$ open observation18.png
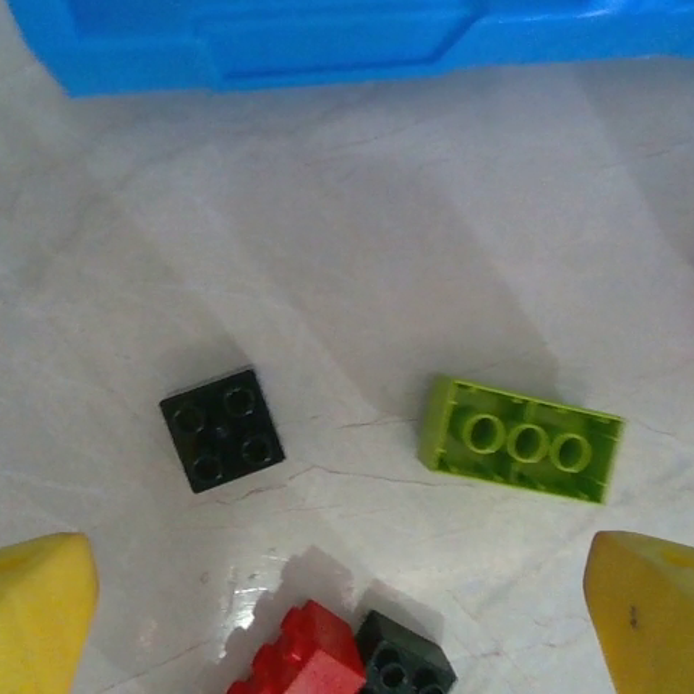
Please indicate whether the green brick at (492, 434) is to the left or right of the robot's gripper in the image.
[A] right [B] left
A

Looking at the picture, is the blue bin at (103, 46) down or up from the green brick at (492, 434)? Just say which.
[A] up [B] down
A

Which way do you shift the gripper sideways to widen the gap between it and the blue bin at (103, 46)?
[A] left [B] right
B

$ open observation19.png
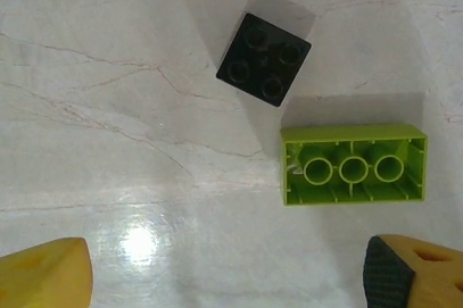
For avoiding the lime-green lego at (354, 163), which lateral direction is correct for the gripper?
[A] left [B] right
A

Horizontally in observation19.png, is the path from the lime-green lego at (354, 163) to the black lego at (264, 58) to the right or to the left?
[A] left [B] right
A

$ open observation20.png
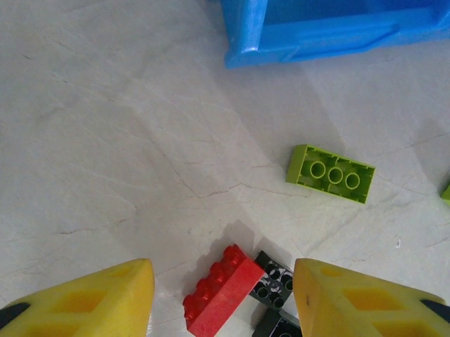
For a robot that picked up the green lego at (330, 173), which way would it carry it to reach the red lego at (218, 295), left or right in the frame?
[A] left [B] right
A

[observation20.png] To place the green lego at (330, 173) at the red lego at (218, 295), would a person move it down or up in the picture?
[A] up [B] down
B

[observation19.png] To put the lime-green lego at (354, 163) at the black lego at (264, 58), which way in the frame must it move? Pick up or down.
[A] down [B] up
B

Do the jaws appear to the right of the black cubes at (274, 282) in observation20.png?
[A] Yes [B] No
B

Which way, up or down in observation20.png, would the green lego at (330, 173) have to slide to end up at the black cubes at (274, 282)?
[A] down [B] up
A

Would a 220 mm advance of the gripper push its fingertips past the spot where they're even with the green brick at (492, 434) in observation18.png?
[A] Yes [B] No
A

